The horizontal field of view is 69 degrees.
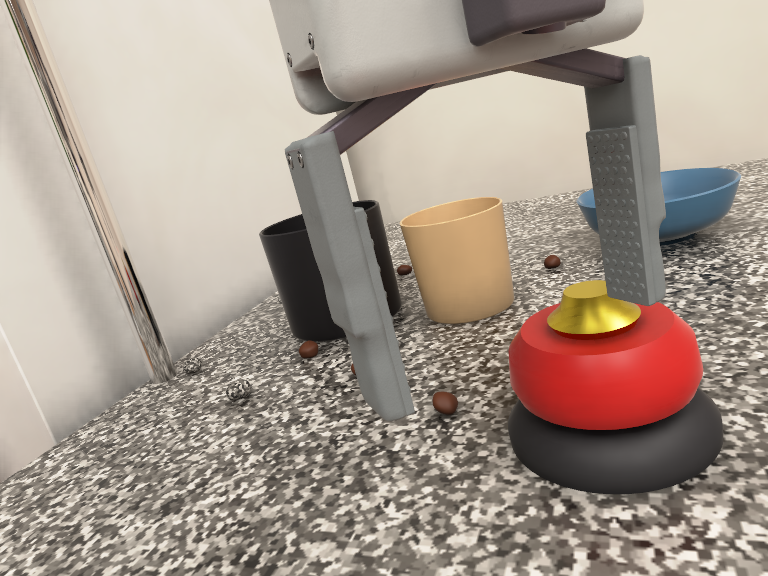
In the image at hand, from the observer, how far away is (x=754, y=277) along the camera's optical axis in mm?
428

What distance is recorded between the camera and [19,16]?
43.4 cm

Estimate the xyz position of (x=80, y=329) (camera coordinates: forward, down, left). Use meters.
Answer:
(0.516, 0.039, 0.282)

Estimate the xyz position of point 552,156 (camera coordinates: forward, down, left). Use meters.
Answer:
(1.013, -0.240, -0.308)

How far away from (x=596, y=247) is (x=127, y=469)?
487mm

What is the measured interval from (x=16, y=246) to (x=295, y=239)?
0.769 ft

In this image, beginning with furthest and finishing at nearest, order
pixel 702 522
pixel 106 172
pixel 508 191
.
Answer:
1. pixel 508 191
2. pixel 106 172
3. pixel 702 522

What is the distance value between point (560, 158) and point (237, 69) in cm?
57.9

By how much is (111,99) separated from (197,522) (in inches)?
18.12

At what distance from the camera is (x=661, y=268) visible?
216 mm

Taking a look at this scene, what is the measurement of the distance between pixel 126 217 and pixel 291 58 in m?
0.47

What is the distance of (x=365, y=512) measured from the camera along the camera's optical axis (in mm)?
279

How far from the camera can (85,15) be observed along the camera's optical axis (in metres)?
0.56

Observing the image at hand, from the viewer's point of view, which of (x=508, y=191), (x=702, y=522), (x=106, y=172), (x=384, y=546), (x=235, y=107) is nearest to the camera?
(x=702, y=522)

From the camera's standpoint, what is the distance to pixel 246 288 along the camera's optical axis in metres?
0.74

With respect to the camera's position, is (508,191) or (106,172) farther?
(508,191)

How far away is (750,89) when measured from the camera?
87.5 cm

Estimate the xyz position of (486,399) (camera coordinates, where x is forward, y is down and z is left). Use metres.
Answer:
(0.354, 0.071, -0.065)

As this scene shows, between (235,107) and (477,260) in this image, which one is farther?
(235,107)

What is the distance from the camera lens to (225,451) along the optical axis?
0.37 metres

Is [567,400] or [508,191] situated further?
[508,191]

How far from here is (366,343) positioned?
17.2cm

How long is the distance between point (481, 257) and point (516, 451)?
20.5 cm
